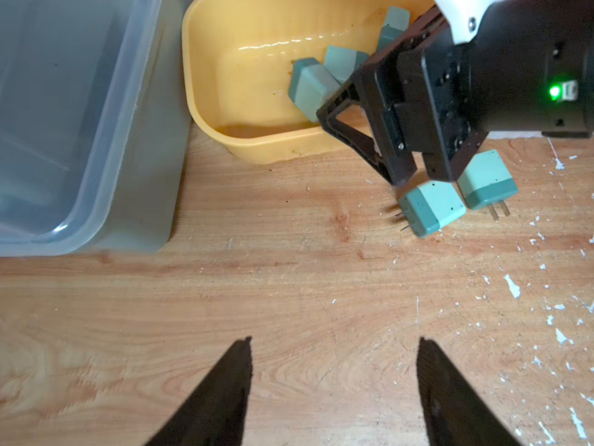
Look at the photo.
Before approaching the yellow bin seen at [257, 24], the arm must first move 78 mm to the left and 101 mm up.
Along where the gripper points, the separation between its tips and the yellow bin is 283 mm.
